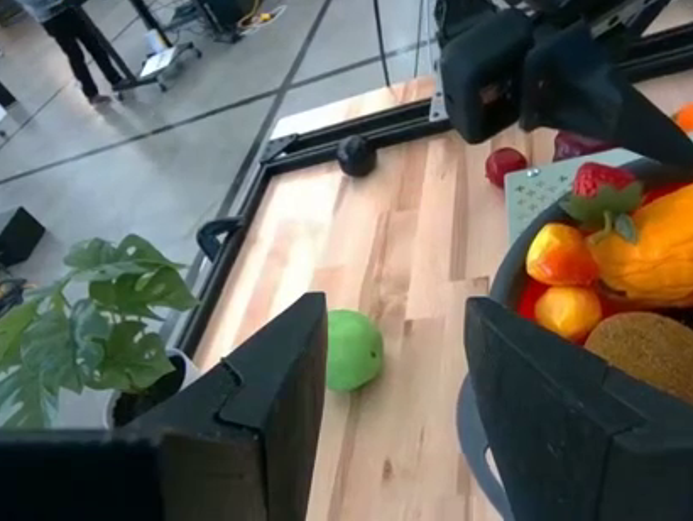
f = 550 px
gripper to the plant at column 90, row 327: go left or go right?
The answer is left.
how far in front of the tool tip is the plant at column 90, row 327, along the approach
Roughly 0.277 metres.
